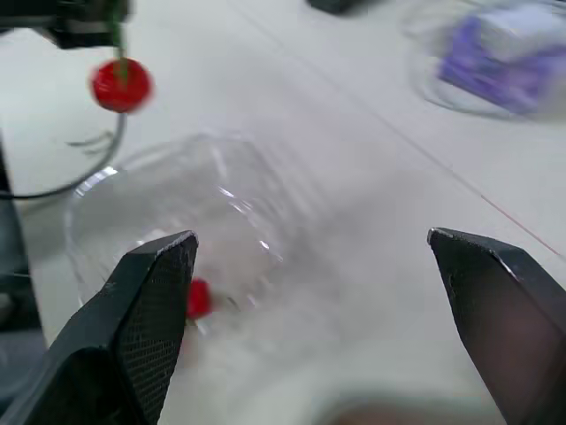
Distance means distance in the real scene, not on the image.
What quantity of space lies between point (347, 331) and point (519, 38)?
33.8 centimetres

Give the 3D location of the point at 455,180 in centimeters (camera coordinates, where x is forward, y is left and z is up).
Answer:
(34.3, -17.2, 3.2)

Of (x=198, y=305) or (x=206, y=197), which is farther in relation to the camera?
(x=206, y=197)

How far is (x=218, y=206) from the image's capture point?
0.35 metres

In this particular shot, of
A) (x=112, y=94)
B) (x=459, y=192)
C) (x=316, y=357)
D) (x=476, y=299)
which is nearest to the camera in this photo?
(x=476, y=299)

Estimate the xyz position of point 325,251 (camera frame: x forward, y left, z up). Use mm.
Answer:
(305, -37, -34)

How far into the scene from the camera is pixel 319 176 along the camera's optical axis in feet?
1.17

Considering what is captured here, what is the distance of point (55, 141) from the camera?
0.42 m

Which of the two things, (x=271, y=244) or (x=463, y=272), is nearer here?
(x=463, y=272)

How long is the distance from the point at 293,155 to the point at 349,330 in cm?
19.4

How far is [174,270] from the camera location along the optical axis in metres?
0.08

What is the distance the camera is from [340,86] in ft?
1.45

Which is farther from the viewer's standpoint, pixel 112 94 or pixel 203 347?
pixel 203 347

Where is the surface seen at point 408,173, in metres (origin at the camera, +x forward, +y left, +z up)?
(0.353, -0.127, 0.040)

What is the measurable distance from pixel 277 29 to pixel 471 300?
0.54 metres

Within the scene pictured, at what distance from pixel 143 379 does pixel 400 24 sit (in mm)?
581

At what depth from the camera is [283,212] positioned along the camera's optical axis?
0.33m

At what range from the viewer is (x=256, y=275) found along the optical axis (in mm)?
300

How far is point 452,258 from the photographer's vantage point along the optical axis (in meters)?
0.09

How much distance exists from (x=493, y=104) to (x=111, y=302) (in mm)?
451

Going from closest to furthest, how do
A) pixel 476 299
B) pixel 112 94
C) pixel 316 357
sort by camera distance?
pixel 476 299 < pixel 112 94 < pixel 316 357

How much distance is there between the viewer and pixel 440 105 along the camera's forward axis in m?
0.41

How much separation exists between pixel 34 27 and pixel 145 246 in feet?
0.58
